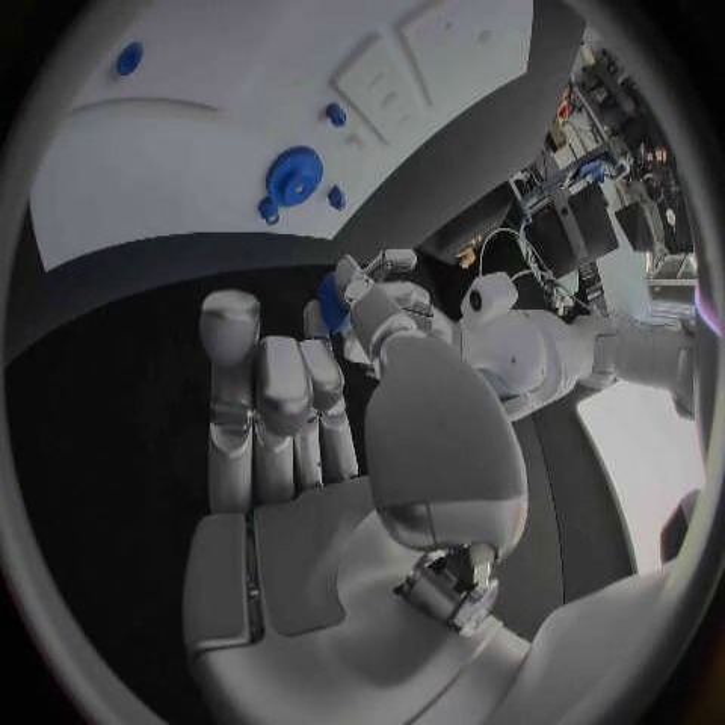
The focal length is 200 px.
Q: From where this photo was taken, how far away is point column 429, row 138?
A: About 21.3 cm from the camera.
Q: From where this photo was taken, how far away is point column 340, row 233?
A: About 35.2 cm from the camera.
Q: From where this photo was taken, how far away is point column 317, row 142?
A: About 15.5 cm from the camera.
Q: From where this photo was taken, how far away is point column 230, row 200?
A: About 15.4 cm from the camera.
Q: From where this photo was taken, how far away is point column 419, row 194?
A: About 35.3 cm from the camera.
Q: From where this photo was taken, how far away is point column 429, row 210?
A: About 44.9 cm from the camera.
